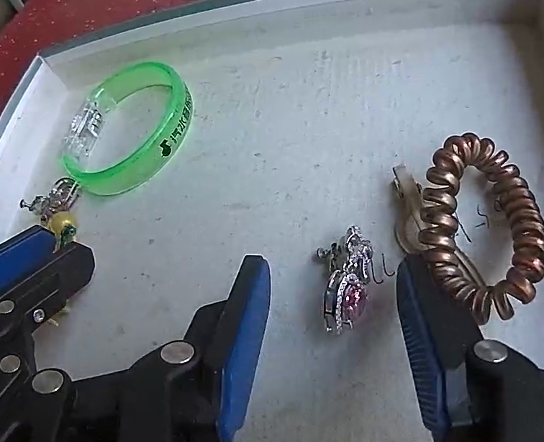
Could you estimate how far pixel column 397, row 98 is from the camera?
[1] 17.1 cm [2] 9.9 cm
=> [1]
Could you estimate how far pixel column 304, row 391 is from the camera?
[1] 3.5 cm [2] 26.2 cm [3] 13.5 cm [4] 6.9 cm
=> [3]
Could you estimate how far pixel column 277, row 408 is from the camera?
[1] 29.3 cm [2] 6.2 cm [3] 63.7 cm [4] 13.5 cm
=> [4]
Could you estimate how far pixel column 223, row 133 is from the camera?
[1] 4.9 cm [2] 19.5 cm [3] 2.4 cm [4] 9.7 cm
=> [2]
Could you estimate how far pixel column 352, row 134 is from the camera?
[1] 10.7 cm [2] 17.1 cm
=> [2]
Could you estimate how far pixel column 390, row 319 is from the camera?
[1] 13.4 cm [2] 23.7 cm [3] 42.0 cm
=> [1]
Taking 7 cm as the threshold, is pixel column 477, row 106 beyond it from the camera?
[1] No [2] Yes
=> [2]
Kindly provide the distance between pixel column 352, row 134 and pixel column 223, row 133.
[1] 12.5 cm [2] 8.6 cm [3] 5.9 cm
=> [3]
